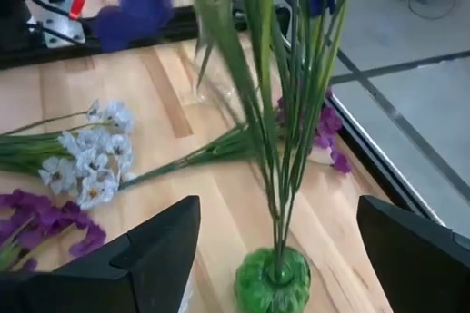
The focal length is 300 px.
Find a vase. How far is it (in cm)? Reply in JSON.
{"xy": [273, 286], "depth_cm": 22.0}
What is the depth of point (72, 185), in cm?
29.8
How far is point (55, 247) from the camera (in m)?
0.279
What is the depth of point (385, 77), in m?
1.949
